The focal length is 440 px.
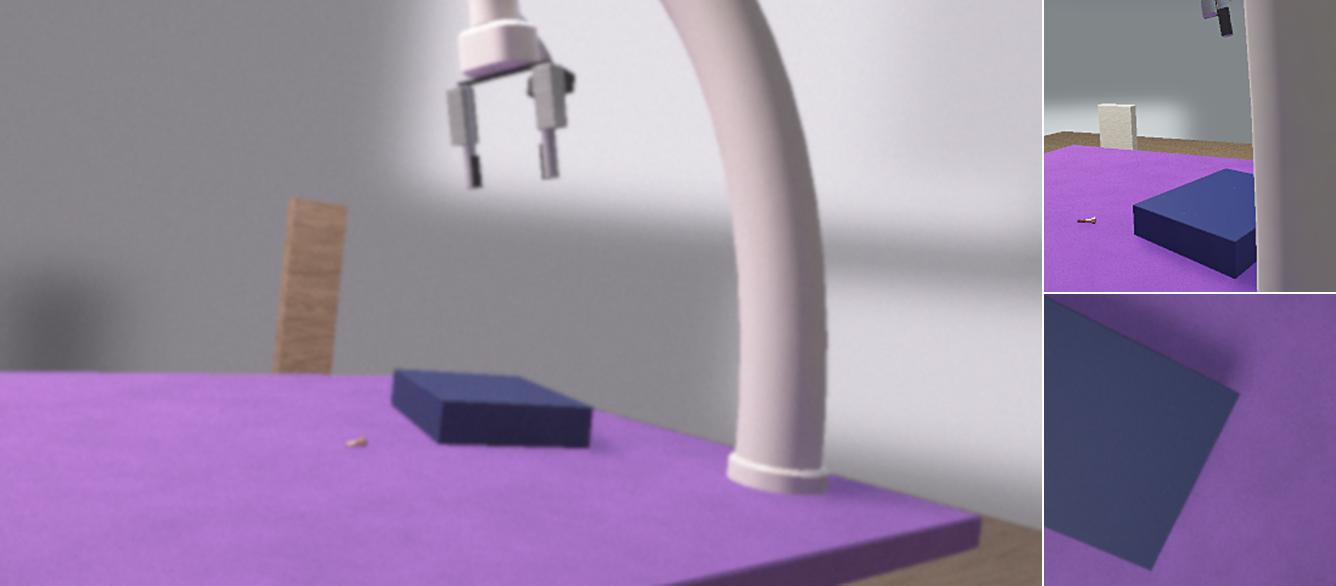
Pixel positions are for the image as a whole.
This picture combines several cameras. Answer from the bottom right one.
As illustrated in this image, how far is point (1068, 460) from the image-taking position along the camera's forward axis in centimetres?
32.5

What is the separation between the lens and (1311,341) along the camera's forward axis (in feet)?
1.333

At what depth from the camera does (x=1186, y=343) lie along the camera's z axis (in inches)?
14.81

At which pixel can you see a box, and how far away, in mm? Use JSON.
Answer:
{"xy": [1067, 423], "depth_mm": 319}

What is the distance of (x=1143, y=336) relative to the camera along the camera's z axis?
0.365 m

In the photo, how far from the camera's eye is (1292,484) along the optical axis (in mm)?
429

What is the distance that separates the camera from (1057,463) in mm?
323

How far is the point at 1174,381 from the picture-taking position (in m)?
0.335

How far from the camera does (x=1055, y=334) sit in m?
0.304
